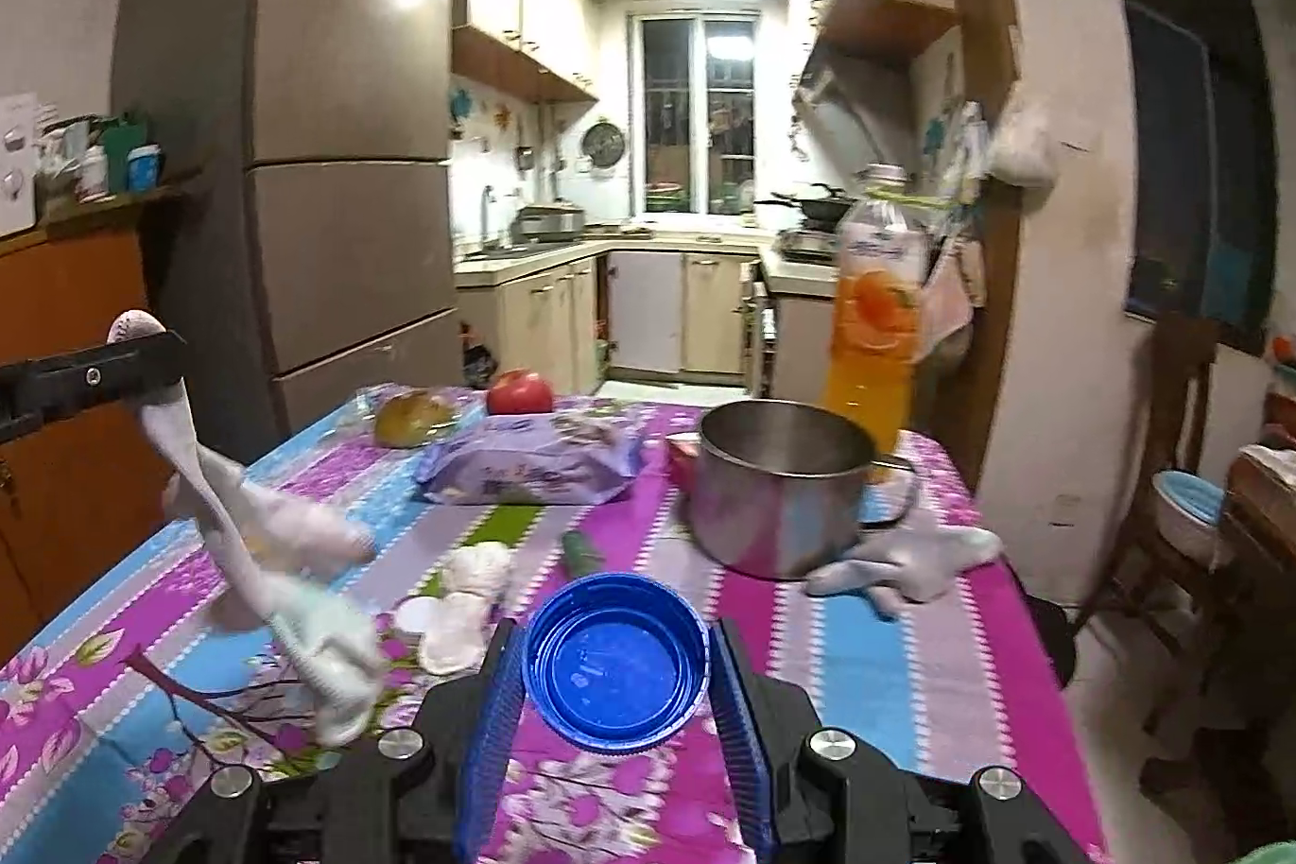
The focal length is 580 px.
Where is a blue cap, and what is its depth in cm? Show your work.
Pixel: (616, 661)
Edge pixels: (541, 720), (689, 606)
Apparent size = √((689 − 541)² + (720 − 606)²) = 187 px
Real size ≈ 4.0 cm
Distance from the camera = focal length × real size / apparent size = 580 × 4.0 / 187 = 12.4 cm
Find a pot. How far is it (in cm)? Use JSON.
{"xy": [775, 503], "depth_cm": 37.4}
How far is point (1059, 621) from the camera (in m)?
1.236
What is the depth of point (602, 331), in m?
3.033
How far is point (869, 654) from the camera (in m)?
0.332
